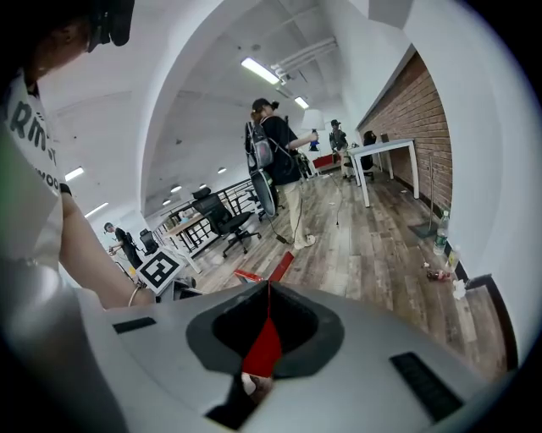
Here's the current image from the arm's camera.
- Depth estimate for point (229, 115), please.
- Approximately 3.49 m.
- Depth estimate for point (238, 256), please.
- Approximately 1.79 m.
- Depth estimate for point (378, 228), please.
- Approximately 1.08 m.
